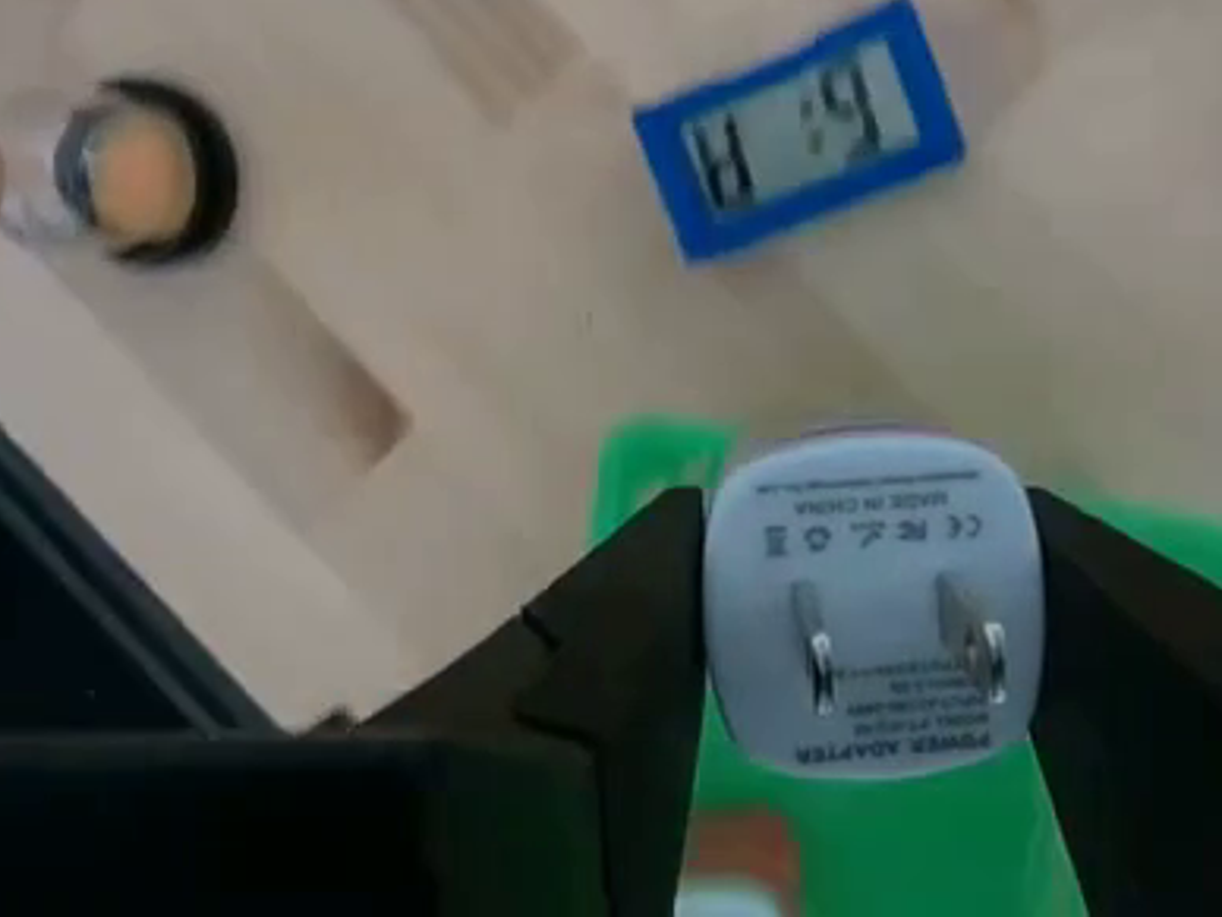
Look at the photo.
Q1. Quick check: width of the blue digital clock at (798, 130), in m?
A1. I'd say 0.033m.

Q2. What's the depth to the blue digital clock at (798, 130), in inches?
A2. Its depth is about 8.4in.

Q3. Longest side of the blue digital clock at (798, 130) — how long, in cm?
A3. I'd guess 6.3cm.

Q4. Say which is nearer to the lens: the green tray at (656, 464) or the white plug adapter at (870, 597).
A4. I'd say the white plug adapter.

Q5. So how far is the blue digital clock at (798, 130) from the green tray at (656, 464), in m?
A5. roughly 0.074m

